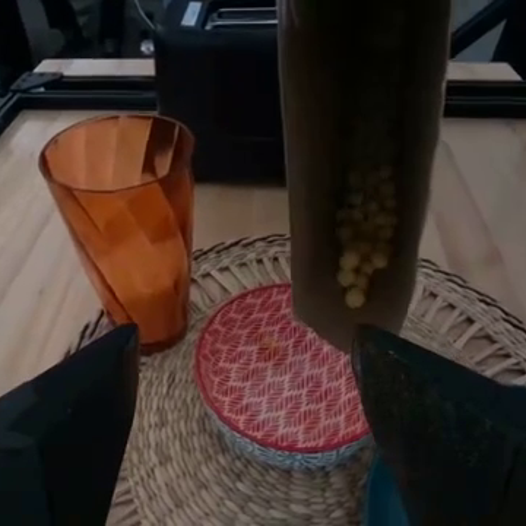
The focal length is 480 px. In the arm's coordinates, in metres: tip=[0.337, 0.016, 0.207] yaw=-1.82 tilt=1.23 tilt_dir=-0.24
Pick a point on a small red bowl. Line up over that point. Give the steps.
Small red bowl: at (281, 383)
Going straight down, the gripper lands: below the picture
Offset right in the picture ≈ 0.024 m
Offset up in the picture ≈ 0.099 m
Picture right, in the arm's axes = (cos(yaw), sin(yaw)) = (cos(-1.82), sin(-1.82)) = (-0.247, -0.969)
Picture up, in the arm's axes = (-sin(yaw), cos(yaw)) = (0.969, -0.247)
Move = offset right * picture right + offset up * picture up = 0.024 * (-0.247, -0.969) + 0.099 * (0.969, -0.247) = (0.090, -0.048) m
Target = tip + move = (0.337, 0.016) + (0.090, -0.048) = (0.427, -0.032) m
Length of the move = sqrt(0.090^2 + (-0.048)^2) = 0.102 m
Lined up before the move (within 0.02 m)? 0.102 >= 0.02, so no
